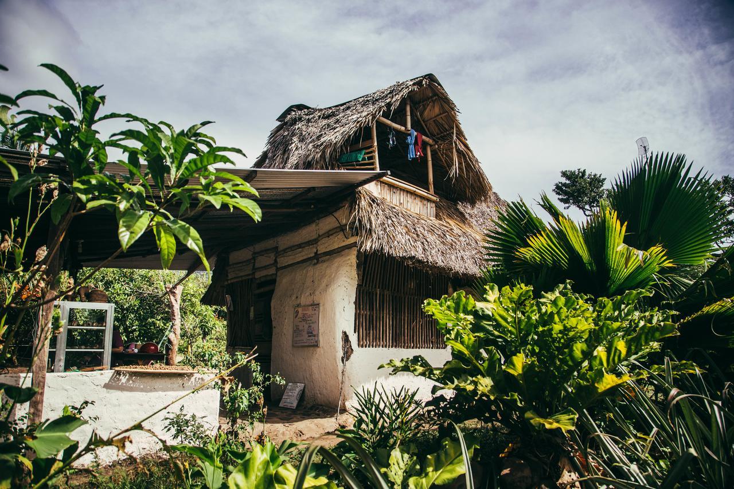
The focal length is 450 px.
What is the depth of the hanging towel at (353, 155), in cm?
687.5
